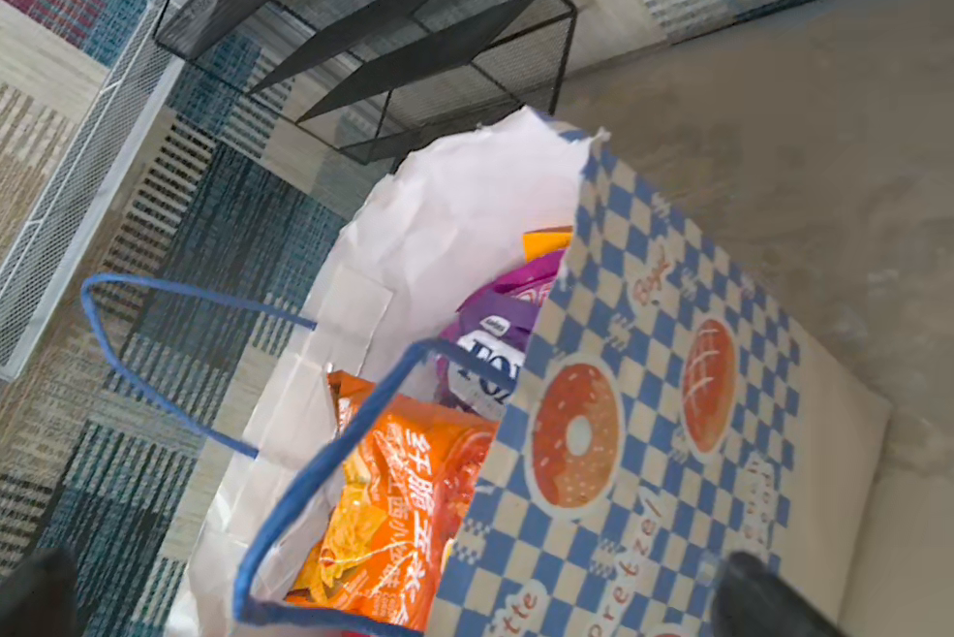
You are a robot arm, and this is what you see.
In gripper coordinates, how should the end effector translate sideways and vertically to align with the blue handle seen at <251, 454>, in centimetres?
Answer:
The alignment correction needed for the blue handle seen at <251, 454> in the gripper's own frame is 7.5 centimetres left and 18.4 centimetres down.
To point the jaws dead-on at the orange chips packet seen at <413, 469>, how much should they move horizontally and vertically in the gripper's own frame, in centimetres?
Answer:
The alignment correction needed for the orange chips packet seen at <413, 469> in the tool frame is 1.2 centimetres right and 14.2 centimetres down.
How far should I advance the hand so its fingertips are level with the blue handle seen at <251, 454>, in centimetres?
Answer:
The along-axis distance from the fingertips to the blue handle seen at <251, 454> works out to 21.0 centimetres.
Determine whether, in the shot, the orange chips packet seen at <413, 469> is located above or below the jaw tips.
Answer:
The orange chips packet seen at <413, 469> appears above the jaw tips in the shot.
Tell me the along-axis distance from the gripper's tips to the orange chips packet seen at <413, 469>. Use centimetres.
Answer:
The forward offset of the orange chips packet seen at <413, 469> from the gripper's fingertips along the tool axis is 15.9 centimetres.
